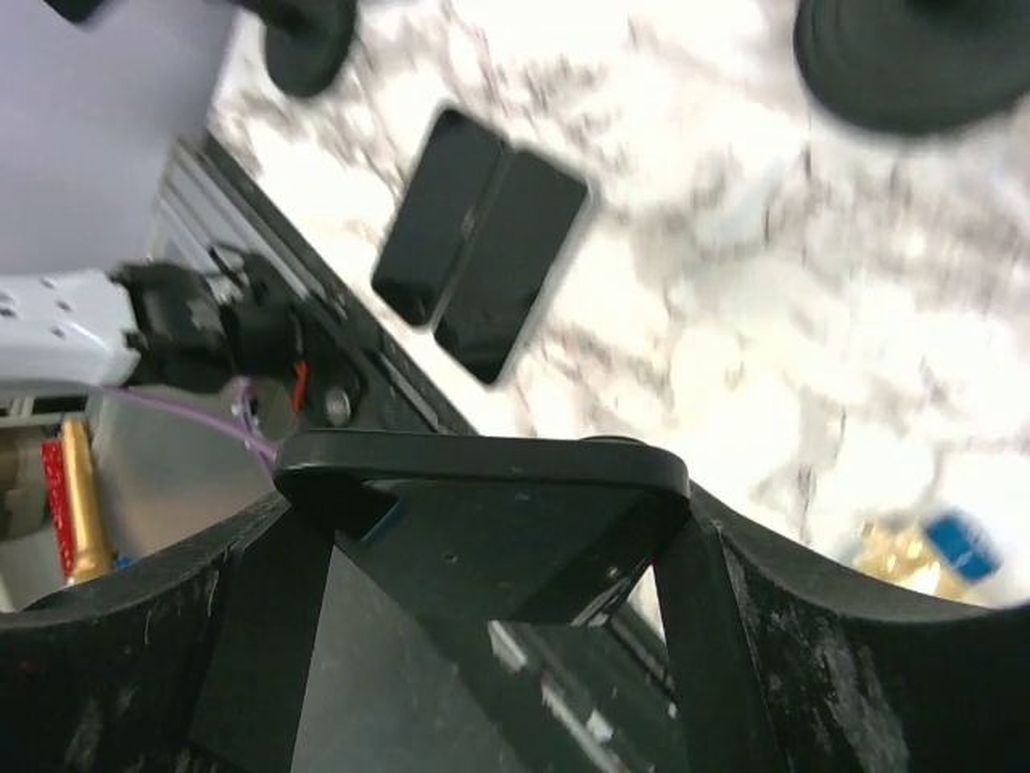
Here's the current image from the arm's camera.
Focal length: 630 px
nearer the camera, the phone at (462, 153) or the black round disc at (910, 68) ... The black round disc
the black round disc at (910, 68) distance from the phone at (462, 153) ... 10.0 inches
